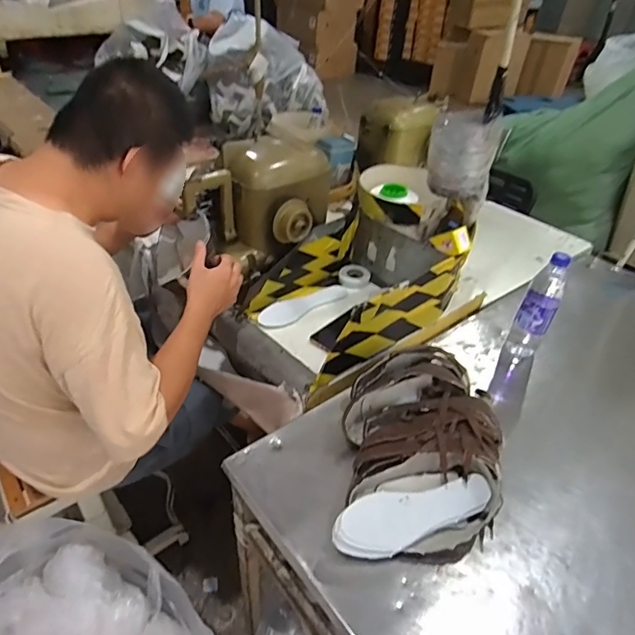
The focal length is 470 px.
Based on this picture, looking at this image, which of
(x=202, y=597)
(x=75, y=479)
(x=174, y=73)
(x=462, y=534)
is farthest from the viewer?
(x=174, y=73)

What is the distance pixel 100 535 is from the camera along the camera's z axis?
1.065 meters

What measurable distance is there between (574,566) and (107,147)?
0.947 metres

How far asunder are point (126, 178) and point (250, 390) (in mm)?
454

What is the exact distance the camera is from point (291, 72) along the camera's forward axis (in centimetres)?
214.6

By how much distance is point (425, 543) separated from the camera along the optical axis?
0.694 m

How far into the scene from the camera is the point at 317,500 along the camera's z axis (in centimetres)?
73.6

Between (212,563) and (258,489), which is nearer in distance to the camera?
(258,489)

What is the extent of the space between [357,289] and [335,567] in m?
0.620

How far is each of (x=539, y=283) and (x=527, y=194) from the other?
1.365 m

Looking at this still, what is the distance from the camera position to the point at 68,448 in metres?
0.810

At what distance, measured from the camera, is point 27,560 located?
975mm

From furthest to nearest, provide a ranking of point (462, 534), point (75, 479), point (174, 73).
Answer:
point (174, 73), point (75, 479), point (462, 534)

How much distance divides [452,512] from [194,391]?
586mm

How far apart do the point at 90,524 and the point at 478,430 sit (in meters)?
0.904

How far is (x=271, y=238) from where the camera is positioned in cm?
103.4

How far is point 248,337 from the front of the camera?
97.8 cm

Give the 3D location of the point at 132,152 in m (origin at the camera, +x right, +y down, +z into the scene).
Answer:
(-0.301, -0.267, 0.747)

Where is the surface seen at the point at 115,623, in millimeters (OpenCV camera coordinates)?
(-418, 633, 940)

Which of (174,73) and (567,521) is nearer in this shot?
(567,521)

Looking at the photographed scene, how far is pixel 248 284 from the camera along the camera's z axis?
3.269 feet

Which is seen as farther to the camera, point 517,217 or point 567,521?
point 517,217

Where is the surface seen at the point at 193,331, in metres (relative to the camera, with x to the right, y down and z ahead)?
(-0.224, 0.026, 0.836)
